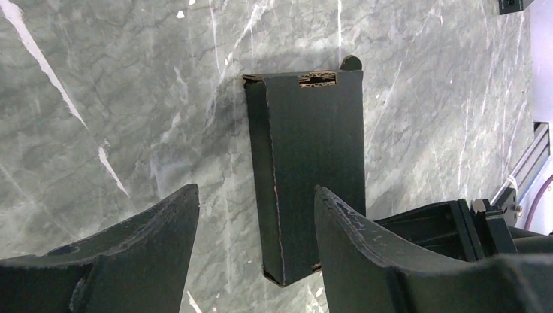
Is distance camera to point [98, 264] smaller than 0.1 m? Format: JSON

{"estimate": true}

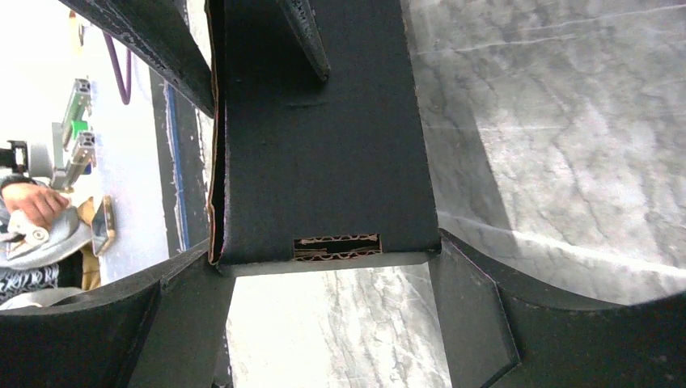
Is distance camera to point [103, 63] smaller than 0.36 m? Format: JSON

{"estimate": false}

